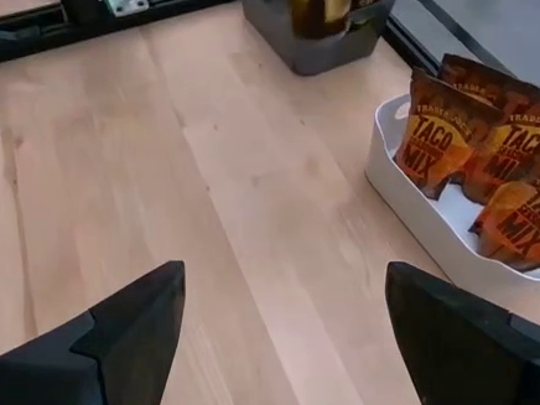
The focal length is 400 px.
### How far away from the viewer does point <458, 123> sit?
roughly 13.2 inches

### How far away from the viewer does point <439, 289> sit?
roughly 3.4 inches

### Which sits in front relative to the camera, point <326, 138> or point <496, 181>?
point <496, 181>

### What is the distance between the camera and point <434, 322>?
roughly 3.3 inches

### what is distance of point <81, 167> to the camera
roughly 16.9 inches

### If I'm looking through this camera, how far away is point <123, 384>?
roughly 2.6 inches

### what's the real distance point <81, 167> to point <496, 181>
roughly 16.5 inches

